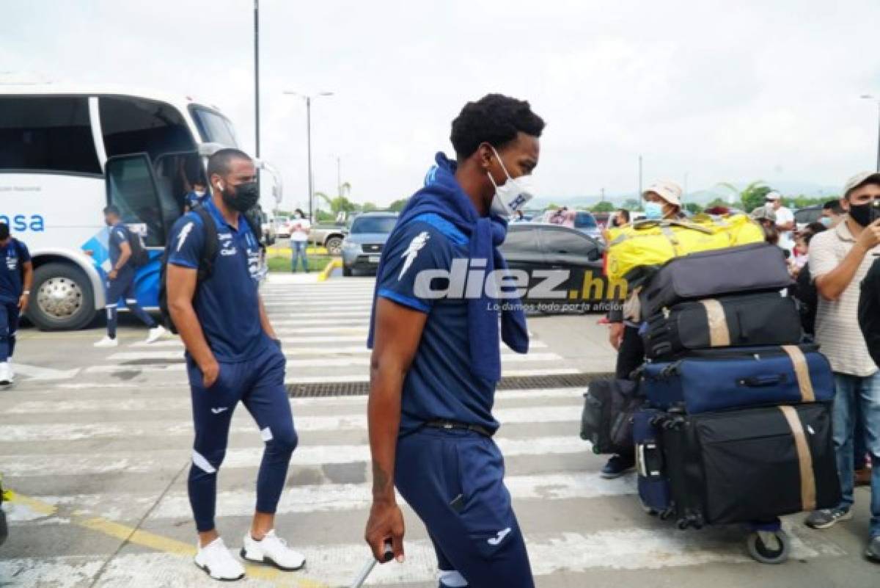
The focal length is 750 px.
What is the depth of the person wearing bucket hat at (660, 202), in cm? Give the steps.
Edges: (643, 200), (681, 200)
True span ≈ 25.3 cm
Span in the image = 681 - 643 = 38 px
Depth = focal length * true span / span in the image = 750 * 25.3 / 38 = 499.3 cm
